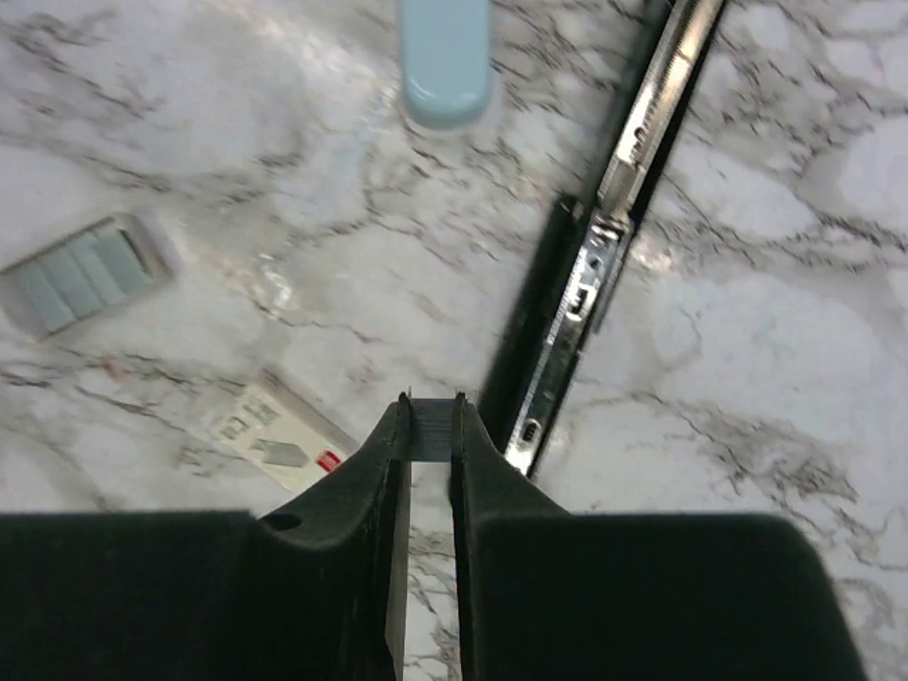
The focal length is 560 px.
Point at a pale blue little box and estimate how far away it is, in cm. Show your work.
Location: (447, 48)
Endpoints: (400, 67), (489, 65)
Apparent size = √((489 − 400)² + (67 − 65)²) = 89 px
Actual size ≈ 2.7 cm
Depth = focal length × actual size / apparent size = 560 × 2.7 / 89 = 17.0 cm
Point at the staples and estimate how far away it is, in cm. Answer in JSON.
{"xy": [433, 433], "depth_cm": 14.8}
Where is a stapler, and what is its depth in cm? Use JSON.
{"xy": [613, 234], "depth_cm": 20.6}
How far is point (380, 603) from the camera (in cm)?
8.4
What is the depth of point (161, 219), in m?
0.22
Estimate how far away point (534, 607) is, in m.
0.03
